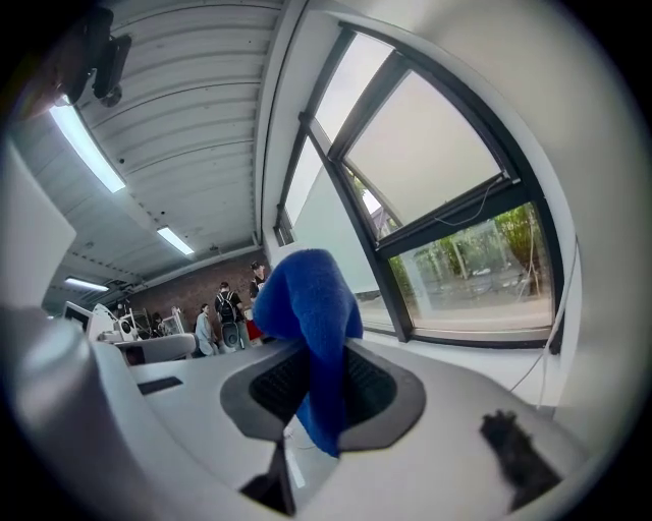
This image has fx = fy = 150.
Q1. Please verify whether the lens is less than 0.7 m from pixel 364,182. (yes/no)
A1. no

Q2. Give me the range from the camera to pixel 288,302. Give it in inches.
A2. around 4 in

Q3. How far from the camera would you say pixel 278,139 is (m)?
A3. around 1.38 m

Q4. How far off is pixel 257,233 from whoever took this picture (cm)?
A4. around 371 cm

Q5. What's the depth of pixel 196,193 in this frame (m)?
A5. around 1.78 m

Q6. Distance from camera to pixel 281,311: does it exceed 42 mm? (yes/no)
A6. yes

